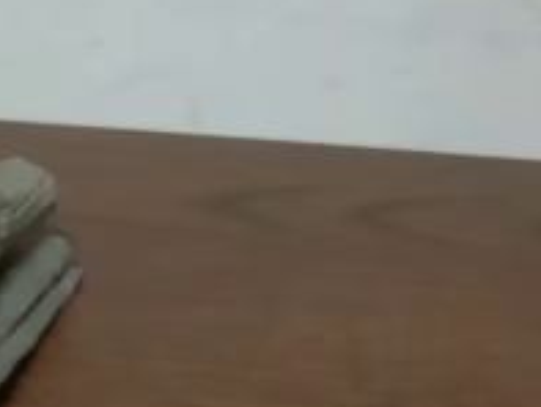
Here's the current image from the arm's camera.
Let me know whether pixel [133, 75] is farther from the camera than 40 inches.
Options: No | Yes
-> No
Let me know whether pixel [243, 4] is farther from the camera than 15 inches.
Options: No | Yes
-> Yes
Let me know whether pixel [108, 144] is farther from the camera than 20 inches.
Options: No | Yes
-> Yes
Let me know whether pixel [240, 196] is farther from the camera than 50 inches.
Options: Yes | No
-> No
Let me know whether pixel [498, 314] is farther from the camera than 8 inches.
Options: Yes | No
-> Yes
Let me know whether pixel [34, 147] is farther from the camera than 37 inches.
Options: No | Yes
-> No
